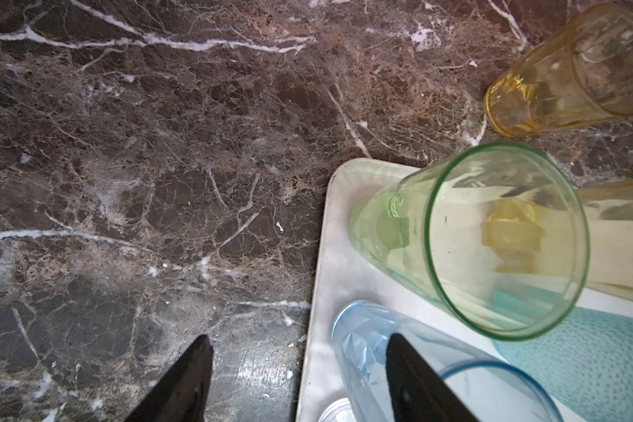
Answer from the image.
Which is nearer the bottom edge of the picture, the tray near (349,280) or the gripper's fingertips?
The gripper's fingertips are nearer the bottom of the picture than the tray near (349,280).
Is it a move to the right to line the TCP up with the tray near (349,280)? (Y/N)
Y
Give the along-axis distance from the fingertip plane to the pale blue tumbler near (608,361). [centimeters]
Roughly 4.5 centimeters ahead of the tips.
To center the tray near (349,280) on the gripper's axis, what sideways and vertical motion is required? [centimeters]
Go 5.0 centimeters right and 9.2 centimeters down.
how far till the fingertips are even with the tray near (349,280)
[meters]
About 0.130 meters along the axis.
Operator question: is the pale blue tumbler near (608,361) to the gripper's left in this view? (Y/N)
N
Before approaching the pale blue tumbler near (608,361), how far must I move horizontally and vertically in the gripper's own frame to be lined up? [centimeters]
Move 19.8 centimeters right and 7.8 centimeters down.
